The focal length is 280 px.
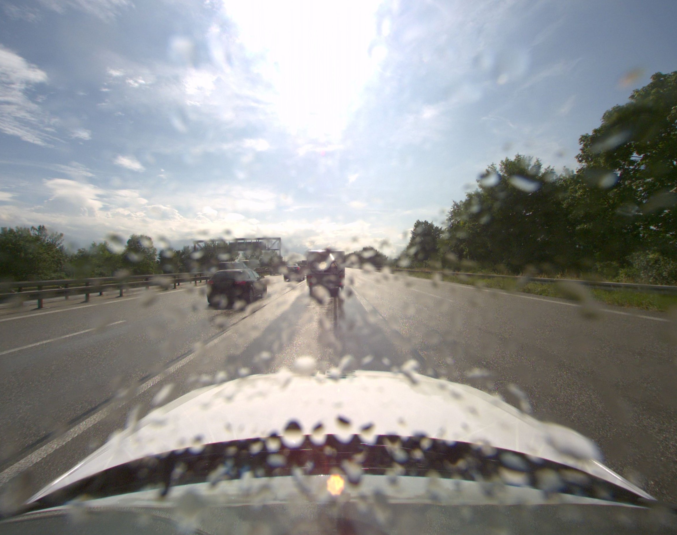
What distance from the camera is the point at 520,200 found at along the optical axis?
2139 centimetres

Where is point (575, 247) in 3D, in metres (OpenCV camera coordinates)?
(14.00, -1.20, 17.24)

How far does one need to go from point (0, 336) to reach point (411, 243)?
4770 centimetres

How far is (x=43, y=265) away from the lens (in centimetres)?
3112

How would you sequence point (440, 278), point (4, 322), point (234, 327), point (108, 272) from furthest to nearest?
point (108, 272) → point (440, 278) → point (4, 322) → point (234, 327)

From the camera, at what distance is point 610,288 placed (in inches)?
443

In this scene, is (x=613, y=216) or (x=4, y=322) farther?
(x=613, y=216)

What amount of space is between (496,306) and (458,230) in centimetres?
2256

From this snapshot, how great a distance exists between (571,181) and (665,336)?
13711 mm

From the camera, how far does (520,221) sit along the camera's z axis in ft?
72.2

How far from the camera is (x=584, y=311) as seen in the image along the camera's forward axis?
8974 millimetres

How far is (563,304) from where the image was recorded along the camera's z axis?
10527 mm

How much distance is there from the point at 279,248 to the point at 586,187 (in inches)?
2233

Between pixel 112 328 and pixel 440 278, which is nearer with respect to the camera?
pixel 112 328

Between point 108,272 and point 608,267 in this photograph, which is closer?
point 608,267

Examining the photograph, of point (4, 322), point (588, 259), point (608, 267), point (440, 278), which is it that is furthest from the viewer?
point (440, 278)

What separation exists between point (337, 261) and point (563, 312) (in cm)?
959

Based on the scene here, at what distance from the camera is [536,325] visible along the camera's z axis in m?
7.06

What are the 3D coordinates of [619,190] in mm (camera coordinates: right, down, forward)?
(12807, -3491, 13326)

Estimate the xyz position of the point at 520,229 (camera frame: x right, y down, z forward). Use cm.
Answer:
(1348, -283, 2141)

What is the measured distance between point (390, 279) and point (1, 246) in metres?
42.2

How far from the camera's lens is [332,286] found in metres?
16.1

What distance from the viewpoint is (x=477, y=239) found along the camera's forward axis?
29.0 metres
